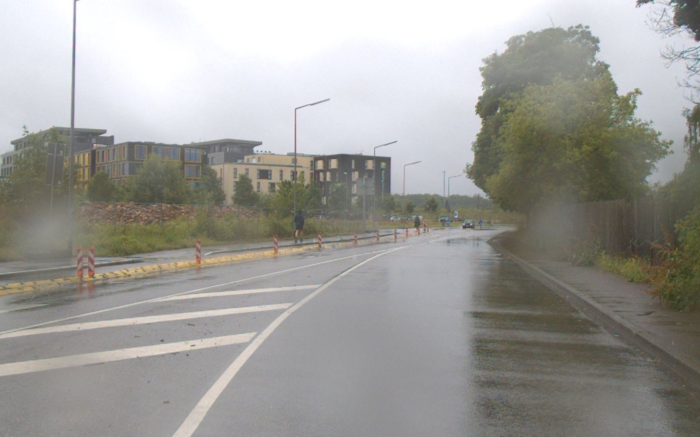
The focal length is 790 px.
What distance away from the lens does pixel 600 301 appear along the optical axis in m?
13.9

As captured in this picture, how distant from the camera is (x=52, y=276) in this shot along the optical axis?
18.2 metres

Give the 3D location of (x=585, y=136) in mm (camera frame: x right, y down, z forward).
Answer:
(11474, -3805, 38352)

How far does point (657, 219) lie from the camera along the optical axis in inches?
765

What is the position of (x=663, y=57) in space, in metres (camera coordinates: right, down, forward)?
(10.21, -4.99, 25.59)

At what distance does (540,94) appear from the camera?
139 feet

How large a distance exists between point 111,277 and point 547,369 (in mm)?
13439

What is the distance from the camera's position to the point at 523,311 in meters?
13.4

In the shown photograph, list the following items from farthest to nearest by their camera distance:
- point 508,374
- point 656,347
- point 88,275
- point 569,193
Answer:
1. point 569,193
2. point 88,275
3. point 656,347
4. point 508,374

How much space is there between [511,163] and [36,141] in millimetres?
22671

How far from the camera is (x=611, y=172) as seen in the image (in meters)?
41.4

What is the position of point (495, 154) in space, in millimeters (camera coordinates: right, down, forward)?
(8500, -3568, 46043)

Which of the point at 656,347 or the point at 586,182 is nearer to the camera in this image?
the point at 656,347

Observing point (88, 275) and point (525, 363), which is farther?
point (88, 275)

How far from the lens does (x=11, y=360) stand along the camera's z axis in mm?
7834

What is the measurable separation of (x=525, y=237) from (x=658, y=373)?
136 ft

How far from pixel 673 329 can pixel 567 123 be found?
31.9 metres

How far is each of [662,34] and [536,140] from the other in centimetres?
1332

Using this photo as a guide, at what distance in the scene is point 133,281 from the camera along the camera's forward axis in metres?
18.8

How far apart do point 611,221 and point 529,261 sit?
3119 millimetres

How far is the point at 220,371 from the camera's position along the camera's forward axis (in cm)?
760

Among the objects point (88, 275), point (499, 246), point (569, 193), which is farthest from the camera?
point (499, 246)

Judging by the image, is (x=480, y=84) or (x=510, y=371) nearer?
(x=510, y=371)
